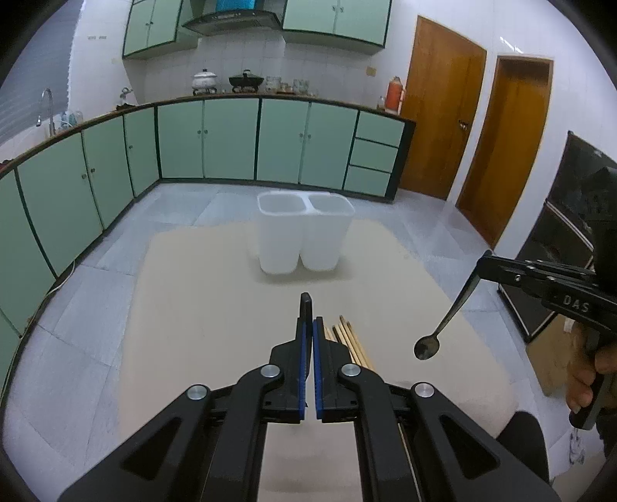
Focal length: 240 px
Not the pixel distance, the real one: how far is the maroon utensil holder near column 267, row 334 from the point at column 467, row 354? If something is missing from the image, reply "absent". absent
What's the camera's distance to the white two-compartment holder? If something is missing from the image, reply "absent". From the lens, the white two-compartment holder is about 37.1 centimeters away.
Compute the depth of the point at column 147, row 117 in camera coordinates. The distance from the camera to the point at column 147, row 117 comes out to 132.0 centimeters.
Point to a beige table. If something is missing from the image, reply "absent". column 201, row 309
